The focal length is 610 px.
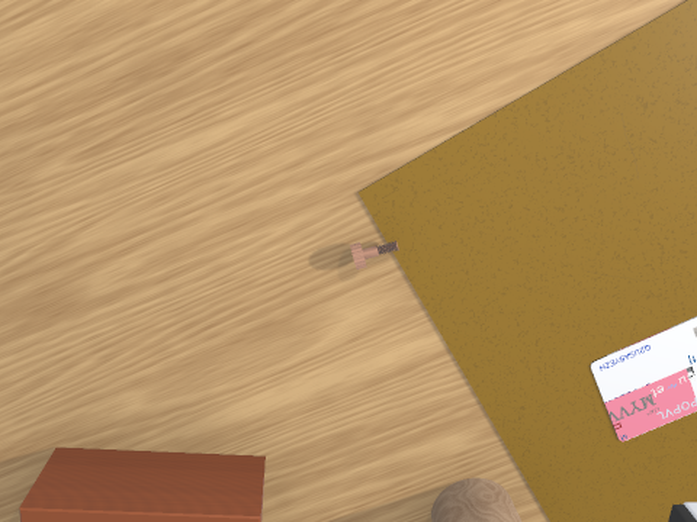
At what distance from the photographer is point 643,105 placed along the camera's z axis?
280mm

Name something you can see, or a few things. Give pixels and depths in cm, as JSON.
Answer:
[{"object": "card", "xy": [684, 369], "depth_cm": 32.5}, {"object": "bolt", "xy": [369, 253], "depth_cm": 28.3}]

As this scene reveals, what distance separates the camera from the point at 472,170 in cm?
28.3

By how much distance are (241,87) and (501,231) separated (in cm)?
13.7

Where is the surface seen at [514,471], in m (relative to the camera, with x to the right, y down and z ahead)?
(0.091, 0.116, 0.341)

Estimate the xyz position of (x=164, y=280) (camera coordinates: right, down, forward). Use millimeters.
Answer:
(-88, 9, 290)

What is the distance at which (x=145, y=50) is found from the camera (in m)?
0.256

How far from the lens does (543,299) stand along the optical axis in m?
0.307

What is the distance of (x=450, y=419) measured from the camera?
1.073ft

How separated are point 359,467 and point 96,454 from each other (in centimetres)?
13.8

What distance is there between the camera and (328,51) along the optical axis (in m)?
0.263

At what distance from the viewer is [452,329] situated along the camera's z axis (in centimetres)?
30.8

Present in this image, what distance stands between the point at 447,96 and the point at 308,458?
0.650ft

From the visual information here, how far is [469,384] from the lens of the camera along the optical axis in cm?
32.1

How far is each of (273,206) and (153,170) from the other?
56 millimetres
